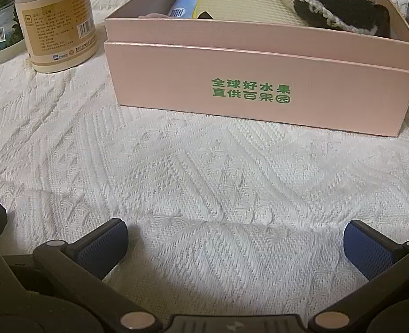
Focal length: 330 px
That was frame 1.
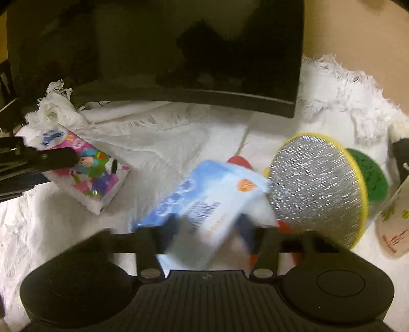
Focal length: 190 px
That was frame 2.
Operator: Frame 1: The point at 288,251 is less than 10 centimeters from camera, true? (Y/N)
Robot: N.
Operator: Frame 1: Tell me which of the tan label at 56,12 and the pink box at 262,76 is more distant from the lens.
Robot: The tan label.
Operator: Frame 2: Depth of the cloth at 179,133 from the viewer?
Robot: 24.3 centimeters.
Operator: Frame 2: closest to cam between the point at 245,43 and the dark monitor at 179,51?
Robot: The point at 245,43.
